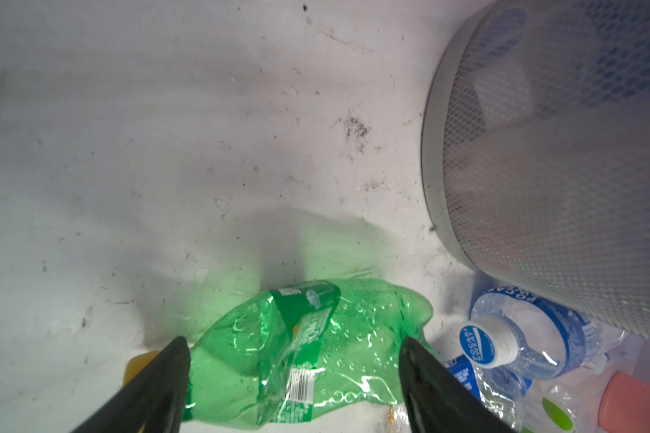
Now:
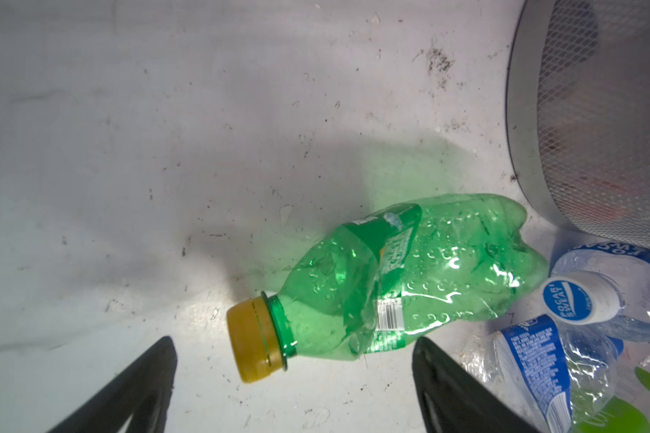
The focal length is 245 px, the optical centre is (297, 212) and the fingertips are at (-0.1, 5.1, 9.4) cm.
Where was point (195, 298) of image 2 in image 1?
[98, 369]
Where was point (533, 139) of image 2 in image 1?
[442, 199]
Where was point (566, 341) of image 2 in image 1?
[480, 380]
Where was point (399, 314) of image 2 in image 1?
[310, 387]
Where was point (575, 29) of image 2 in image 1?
[466, 112]
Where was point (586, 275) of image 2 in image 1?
[493, 321]
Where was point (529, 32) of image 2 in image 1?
[435, 105]
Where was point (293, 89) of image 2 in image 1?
[208, 156]
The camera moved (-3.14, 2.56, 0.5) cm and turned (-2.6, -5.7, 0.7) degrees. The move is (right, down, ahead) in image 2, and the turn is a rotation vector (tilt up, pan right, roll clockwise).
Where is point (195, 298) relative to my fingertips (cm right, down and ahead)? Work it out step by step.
Match in image 1: (98, 369)
Lens distortion: small
With the camera's turn undone = (98, 369) rotated by (2.6, 5.7, -0.7) degrees = (142, 346)
Parallax in x = 142 − 195 = -53 px
Pixels from centre = 142 − 297 = -155 px
Depth = (focal length × move right − pixels from centre × move ahead) / parallax = (245 × (-3.14) − (-155) × 0.5) / (-53) = (-769.3 − (-77.5)) / (-53) = -691.8 / (-53) = 13.1 cm
Right of the camera ≈ -5.4 cm
Down from the camera ≈ 4.3 cm
From the fingertips = (right, down, depth) − fingertips = (-5.4, 4.3, 13.1) − (-0.1, 5.1, 9.4) = (-5.3, -0.8, 3.7) cm
Between the fingers? no
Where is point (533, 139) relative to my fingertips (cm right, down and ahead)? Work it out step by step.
Match in image 1: (442, 199)
Lens distortion: small
With the camera's turn undone = (442, 199) rotated by (2.6, 5.7, -0.7) degrees = (477, 184)
Parallax in x = 477 − 533 = -56 px
Pixels from centre = 477 − 297 = 180 px
Depth = (focal length × move right − pixels from centre × move ahead) / parallax = (245 × (-3.14) − 180 × 0.5) / (-56) = (-769.3 − 90) / (-56) = -859.3 / (-56) = 15.3 cm
Right of the camera ≈ 14.8 cm
Down from the camera ≈ -4.3 cm
From the fingertips = (right, down, depth) − fingertips = (14.8, -4.3, 15.3) − (-0.1, 5.1, 9.4) = (14.9, -9.4, 5.9) cm
Between the fingers? no
